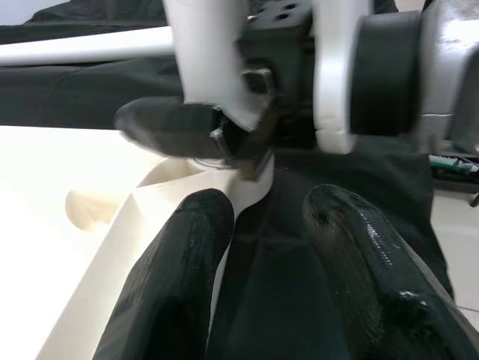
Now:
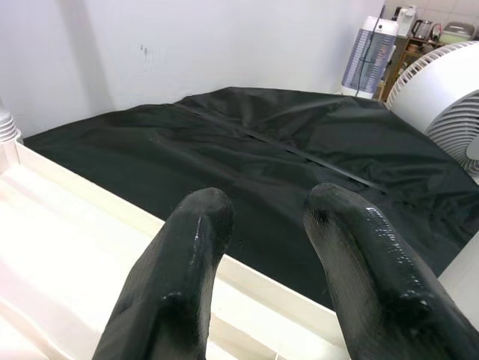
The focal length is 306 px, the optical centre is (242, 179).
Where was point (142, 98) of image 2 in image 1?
out of view
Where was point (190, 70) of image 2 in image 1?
out of view
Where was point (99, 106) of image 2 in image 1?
out of view
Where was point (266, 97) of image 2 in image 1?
out of view
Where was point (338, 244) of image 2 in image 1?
on the gripper
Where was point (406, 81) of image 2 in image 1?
out of view
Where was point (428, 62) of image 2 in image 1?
out of view
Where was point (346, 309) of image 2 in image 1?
on the gripper
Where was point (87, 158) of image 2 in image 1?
out of view
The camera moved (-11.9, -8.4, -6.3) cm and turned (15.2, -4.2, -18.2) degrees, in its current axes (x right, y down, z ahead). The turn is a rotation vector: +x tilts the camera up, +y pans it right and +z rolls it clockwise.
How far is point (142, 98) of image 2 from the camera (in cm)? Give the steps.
Same point in image 1: out of view, so can't triangulate
Depth by eye ≈ 58.1 cm
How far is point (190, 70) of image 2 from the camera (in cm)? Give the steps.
Same point in image 1: out of view, so can't triangulate
Depth by eye ≈ 66.6 cm
